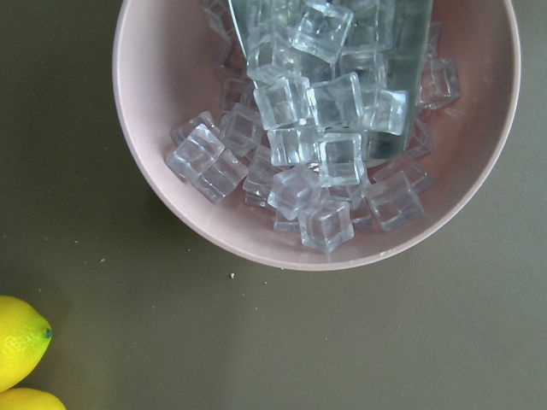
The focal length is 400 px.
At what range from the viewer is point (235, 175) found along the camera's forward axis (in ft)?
0.778

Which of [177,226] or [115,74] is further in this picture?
[177,226]

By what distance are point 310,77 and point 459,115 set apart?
0.094 m

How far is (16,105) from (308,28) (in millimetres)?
236

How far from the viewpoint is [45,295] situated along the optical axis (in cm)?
30.3

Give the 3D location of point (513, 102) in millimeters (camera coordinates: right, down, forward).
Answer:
(115, -49, 190)

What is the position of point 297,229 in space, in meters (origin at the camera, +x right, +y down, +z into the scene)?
(0.013, 0.015, 0.236)

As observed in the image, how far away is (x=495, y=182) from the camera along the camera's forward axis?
289 millimetres

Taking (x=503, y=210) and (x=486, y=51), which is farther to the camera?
(x=503, y=210)

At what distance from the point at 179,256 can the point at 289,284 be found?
0.085 metres

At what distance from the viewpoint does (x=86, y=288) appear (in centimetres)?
30.2

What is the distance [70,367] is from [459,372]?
11.62 inches

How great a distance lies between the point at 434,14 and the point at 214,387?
0.973ft

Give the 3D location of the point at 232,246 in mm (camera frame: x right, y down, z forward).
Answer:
(-21, 21, 197)

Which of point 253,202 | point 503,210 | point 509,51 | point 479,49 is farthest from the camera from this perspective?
point 503,210

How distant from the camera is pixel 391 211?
8.41 inches

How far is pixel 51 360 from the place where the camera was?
304mm

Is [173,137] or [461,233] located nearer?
[173,137]

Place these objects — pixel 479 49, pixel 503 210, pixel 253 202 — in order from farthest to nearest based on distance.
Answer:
pixel 503 210
pixel 253 202
pixel 479 49

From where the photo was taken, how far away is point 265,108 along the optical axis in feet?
0.678

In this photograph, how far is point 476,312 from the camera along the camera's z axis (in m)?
0.292

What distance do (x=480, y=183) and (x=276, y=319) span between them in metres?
0.174

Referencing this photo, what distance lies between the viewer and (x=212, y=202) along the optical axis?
9.31 inches
